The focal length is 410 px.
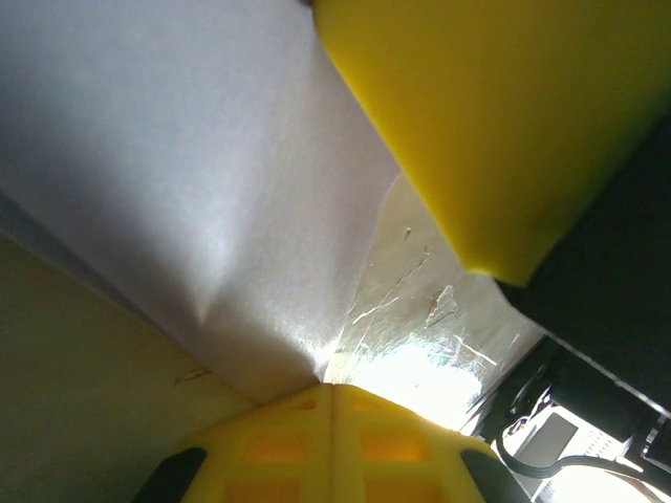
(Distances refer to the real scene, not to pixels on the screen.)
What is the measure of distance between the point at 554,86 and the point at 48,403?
0.194ft

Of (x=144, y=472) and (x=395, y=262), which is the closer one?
(x=144, y=472)

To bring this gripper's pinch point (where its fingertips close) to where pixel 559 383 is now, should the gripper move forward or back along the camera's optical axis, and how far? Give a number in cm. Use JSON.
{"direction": "forward", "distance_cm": 20.8}

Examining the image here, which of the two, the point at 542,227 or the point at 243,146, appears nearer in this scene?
the point at 542,227

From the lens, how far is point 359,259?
0.080m

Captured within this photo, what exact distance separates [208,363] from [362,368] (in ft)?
0.162

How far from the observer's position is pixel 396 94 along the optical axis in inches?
1.48

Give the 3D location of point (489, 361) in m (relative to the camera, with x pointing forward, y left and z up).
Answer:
(0.201, -0.078, -0.052)

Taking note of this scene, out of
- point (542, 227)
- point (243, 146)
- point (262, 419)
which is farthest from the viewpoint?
point (262, 419)

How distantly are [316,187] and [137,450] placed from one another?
0.157 ft

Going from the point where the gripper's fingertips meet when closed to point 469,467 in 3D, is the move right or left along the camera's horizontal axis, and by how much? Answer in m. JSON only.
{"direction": "right", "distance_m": 0.020}

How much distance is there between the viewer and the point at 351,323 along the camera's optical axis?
0.089 m

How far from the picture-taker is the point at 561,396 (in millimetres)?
301

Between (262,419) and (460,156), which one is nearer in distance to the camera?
(460,156)

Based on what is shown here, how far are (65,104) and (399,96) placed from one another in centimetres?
3.0

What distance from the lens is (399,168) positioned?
0.248ft

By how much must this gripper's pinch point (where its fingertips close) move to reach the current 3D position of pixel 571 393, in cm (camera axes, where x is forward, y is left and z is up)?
(20.3, -17.6, -6.6)

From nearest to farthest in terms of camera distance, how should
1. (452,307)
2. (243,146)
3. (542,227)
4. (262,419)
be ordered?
(542,227) → (243,146) → (262,419) → (452,307)

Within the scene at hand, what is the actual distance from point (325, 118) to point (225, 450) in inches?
2.08

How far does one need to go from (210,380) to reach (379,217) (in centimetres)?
4.1

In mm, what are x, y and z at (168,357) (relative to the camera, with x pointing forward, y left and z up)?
(57, 22, -14)

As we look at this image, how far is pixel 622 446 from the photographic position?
10.79 inches

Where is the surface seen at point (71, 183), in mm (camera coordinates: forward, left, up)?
(39, 25, 7)

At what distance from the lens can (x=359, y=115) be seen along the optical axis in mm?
62

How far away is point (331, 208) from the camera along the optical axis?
0.222ft

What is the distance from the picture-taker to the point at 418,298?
0.352ft

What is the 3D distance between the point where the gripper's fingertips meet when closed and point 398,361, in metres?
0.031
